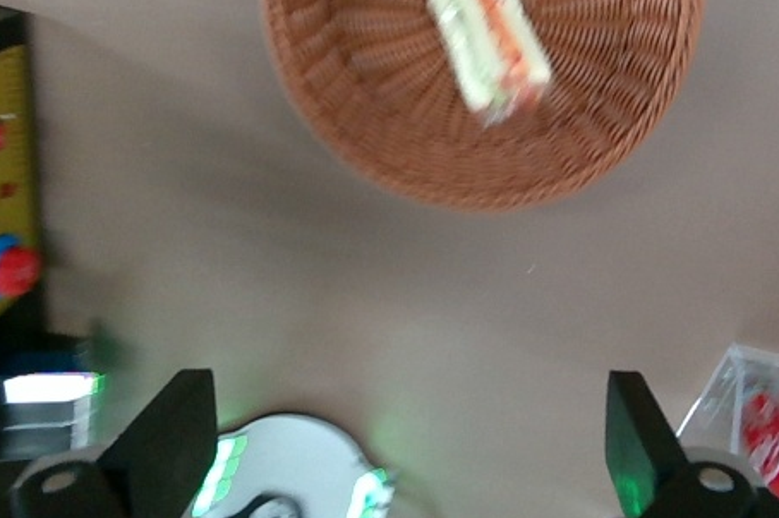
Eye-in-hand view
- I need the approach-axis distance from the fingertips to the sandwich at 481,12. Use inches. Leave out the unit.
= 10.3
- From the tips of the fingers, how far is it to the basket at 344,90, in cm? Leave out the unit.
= 36.2
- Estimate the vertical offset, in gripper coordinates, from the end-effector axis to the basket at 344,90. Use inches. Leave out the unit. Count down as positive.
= -2.1
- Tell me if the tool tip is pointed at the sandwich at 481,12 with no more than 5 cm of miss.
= nope
